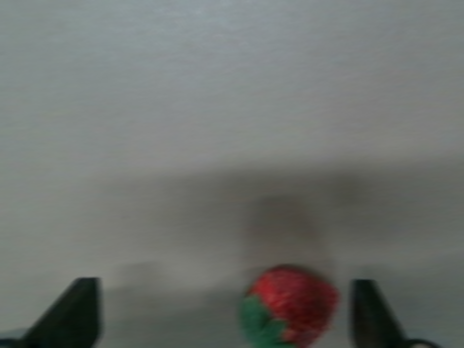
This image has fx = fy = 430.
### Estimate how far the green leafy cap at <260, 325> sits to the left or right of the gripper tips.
right: 1.3 cm

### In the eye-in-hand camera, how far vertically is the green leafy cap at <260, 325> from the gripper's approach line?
down: 0.8 cm

